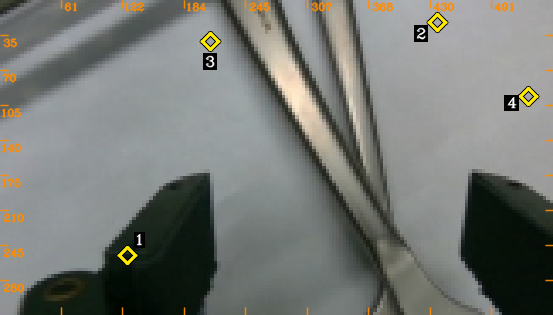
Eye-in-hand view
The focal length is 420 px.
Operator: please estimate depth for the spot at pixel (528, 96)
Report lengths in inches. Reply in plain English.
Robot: 5.4 inches or so.
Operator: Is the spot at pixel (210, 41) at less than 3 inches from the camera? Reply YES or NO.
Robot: NO
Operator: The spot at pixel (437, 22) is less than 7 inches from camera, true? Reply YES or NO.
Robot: YES
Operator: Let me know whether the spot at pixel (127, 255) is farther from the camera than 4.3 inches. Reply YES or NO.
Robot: NO
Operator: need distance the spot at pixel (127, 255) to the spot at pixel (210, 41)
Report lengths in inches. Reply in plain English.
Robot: About 3.2 inches.
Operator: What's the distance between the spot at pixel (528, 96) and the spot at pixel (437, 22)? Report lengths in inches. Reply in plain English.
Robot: Just about 1.6 inches.
